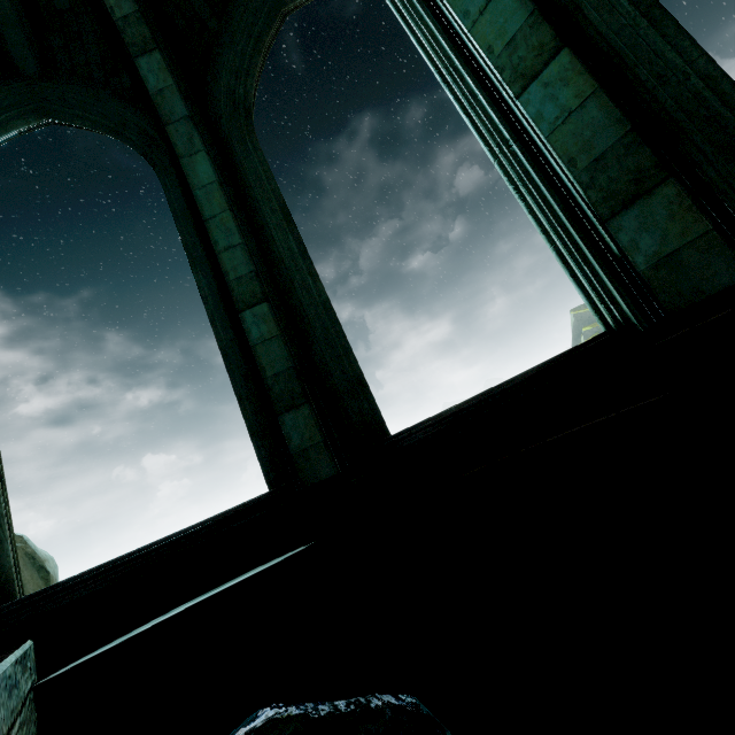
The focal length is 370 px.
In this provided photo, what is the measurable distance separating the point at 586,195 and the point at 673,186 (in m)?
0.48

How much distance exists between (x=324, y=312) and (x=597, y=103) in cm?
287

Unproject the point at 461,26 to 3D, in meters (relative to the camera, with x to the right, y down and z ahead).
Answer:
(0.79, -2.87, 3.10)

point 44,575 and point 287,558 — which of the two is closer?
point 287,558

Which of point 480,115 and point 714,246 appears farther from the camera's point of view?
point 480,115

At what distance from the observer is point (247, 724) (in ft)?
8.77

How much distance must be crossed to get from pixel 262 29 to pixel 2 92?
3269mm

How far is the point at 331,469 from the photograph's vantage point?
3.44 meters

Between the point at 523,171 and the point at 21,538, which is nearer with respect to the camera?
the point at 523,171

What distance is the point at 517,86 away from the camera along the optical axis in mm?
2777

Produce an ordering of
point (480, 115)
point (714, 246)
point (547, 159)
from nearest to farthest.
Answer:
point (714, 246) → point (547, 159) → point (480, 115)

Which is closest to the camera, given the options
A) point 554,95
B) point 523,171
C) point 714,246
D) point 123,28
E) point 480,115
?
point 714,246

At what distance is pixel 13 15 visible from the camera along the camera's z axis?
4.45m

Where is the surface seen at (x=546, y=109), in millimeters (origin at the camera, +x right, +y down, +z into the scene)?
(1293, -1866, 2660)

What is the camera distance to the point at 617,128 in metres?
2.38

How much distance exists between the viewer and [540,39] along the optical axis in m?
2.62

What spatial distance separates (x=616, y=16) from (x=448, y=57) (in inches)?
60.5

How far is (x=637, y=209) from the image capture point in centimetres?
236

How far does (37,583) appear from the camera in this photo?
23.4ft

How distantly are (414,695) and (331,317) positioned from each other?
3729 mm

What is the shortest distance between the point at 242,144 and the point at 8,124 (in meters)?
2.85

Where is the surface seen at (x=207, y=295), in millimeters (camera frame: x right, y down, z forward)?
(-1880, -842, 4312)

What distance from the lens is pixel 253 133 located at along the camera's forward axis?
191 inches
